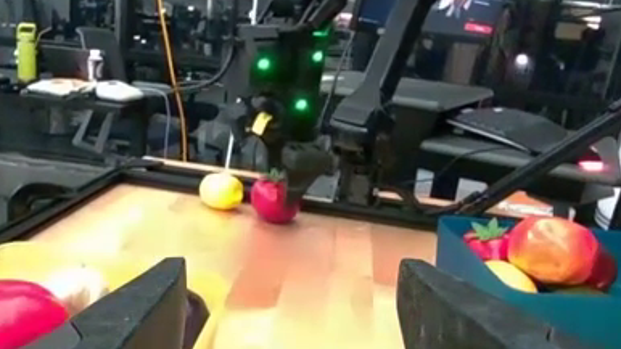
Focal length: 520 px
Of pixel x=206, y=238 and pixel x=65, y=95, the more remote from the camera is pixel x=65, y=95.
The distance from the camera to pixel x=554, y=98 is 138.6 inches.
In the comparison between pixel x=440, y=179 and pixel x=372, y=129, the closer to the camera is pixel x=372, y=129.
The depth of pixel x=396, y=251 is 26.3 inches.
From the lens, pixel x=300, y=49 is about 24.0 inches away.
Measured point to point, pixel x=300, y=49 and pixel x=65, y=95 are 62.4 inches apart.
